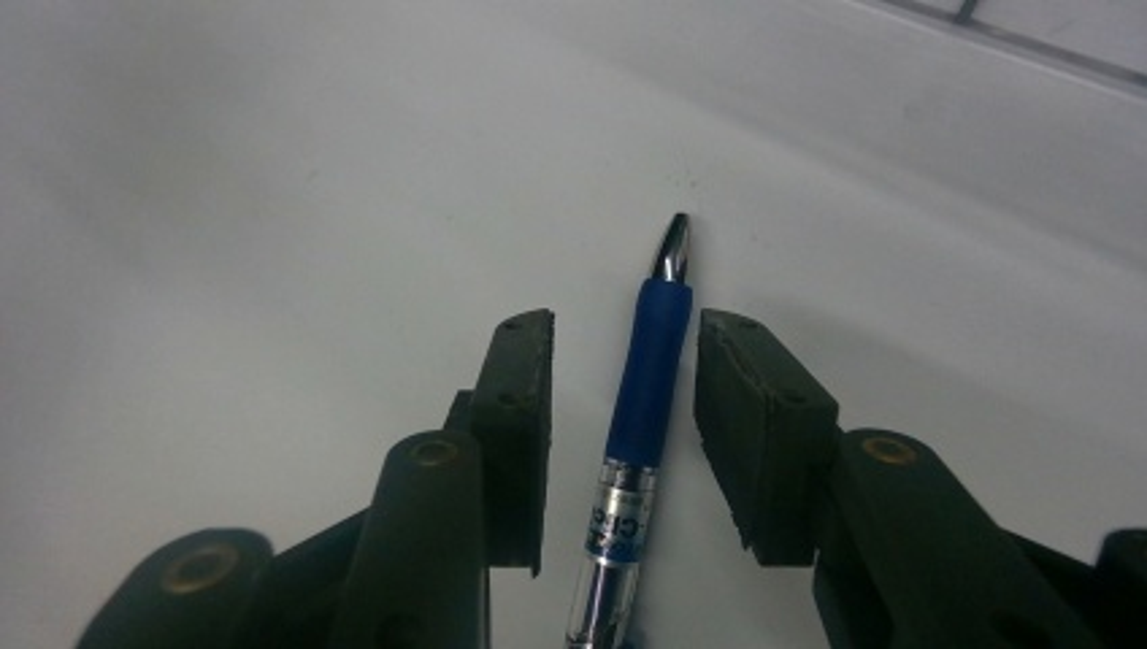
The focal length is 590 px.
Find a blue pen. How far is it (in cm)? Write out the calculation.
Location: (650, 393)
Edges: (610, 428), (663, 438)
Size in pixels = √((663 - 610)² + (438 - 428)²) = 54 px
Physical size ≈ 1.1 cm
Distance = focal length × physical size / size in pixels = 590 × 1.1 / 54 = 12.0 cm
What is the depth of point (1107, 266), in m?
0.108
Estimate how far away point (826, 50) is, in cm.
12.9
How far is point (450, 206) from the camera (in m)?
0.152
